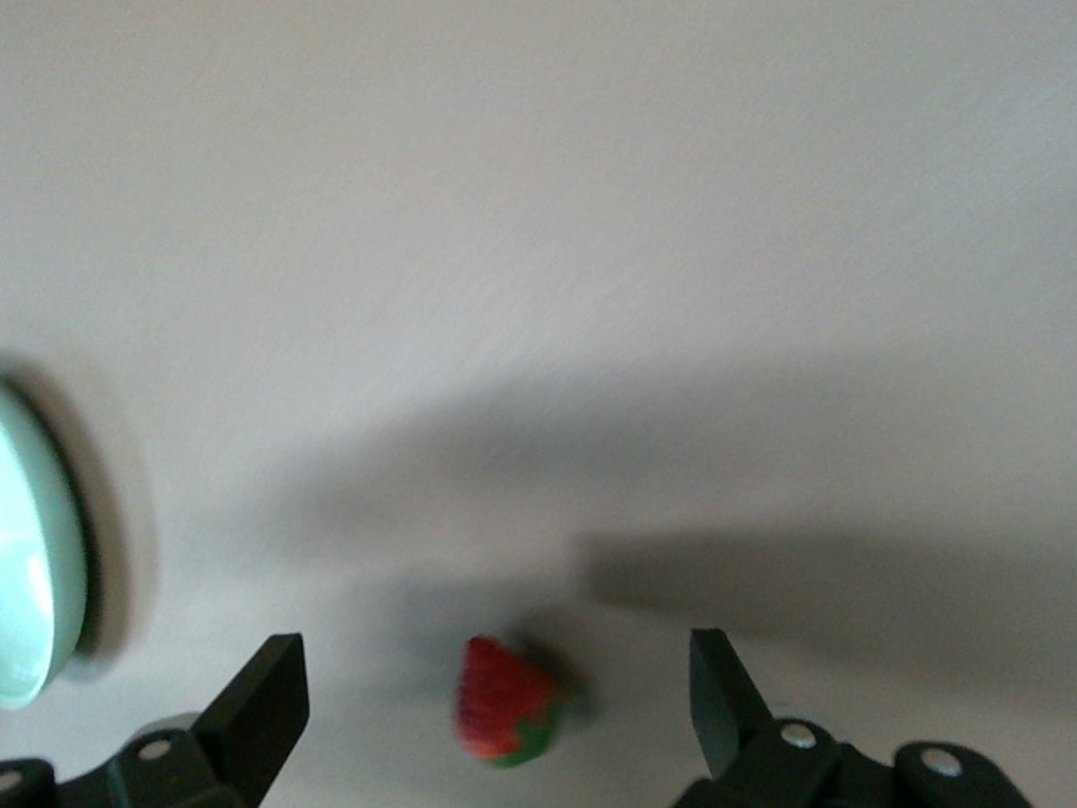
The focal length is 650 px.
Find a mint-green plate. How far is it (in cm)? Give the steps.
Pixel: (54, 605)
Opposite edges: (43, 428), (43, 687)
Size in pixels = 687 - 428 = 259 px
Real size ≈ 12.7 cm
Distance = focal length * real size / size in pixels = 650 * 12.7 / 259 = 31.9 cm
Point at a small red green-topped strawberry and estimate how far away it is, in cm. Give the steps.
Pixel: (507, 699)
Opposite edges: (457, 695), (559, 712)
Size in pixels = sqrt((559 - 457)^2 + (712 - 695)^2) = 103 px
Real size ≈ 3.1 cm
Distance = focal length * real size / size in pixels = 650 * 3.1 / 103 = 19.6 cm
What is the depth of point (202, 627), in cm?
29.8
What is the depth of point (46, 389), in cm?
33.1
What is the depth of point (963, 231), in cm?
13.6
